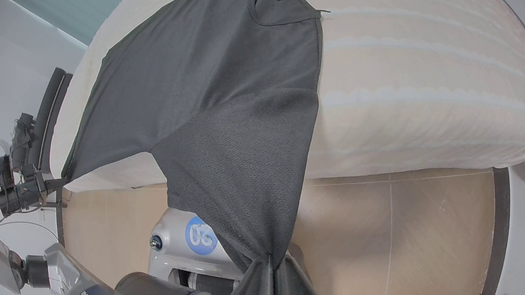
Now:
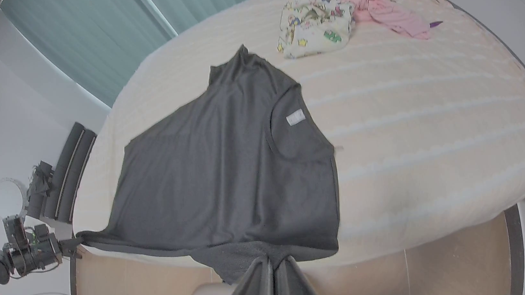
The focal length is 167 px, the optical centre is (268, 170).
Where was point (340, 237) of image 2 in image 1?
[321, 97]
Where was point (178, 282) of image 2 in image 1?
[154, 212]
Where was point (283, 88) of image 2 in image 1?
out of view
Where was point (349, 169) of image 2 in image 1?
[340, 35]
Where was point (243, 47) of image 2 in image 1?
out of view
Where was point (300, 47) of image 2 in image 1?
out of view
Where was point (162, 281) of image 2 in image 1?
[138, 213]
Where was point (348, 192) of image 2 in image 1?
[337, 54]
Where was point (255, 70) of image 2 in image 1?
out of view
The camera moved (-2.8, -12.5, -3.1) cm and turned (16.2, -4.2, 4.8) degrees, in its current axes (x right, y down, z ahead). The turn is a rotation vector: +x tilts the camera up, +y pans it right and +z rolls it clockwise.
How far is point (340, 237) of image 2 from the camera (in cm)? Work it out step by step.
Match in image 1: (321, 97)
Lens distortion: too large to triangulate
Estimated depth: about 20.9 cm
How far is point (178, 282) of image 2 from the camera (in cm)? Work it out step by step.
Match in image 1: (154, 212)
Lens distortion: too large to triangulate
Estimated depth: about 69.6 cm
